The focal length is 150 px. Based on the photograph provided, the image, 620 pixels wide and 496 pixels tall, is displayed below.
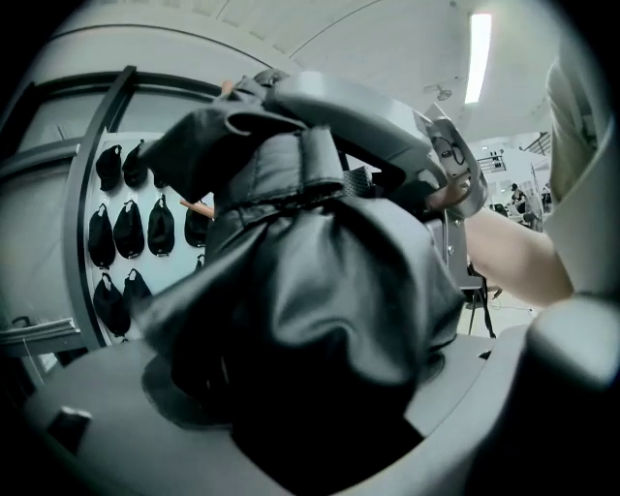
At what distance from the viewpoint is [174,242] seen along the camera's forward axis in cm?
56.6

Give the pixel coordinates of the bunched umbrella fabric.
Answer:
[310,292]

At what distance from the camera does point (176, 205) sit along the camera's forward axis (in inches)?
22.76

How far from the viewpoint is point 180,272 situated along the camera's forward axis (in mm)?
574
